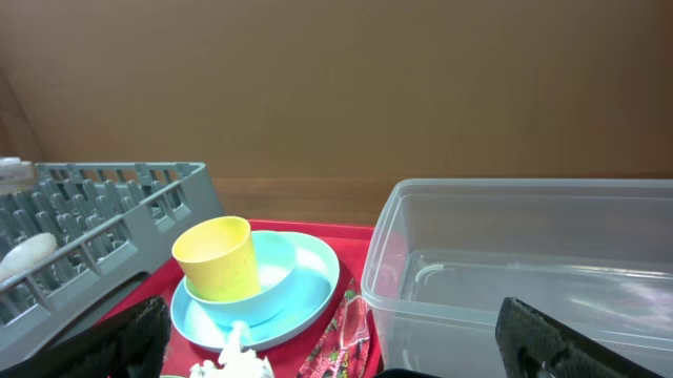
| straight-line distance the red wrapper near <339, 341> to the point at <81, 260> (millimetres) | 287 |
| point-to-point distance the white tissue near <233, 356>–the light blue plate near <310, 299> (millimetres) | 100 |
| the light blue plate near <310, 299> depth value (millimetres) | 356 |
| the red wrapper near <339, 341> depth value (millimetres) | 301 |
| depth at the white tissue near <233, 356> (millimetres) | 278 |
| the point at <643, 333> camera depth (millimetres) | 275 |
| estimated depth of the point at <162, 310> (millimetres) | 91 |
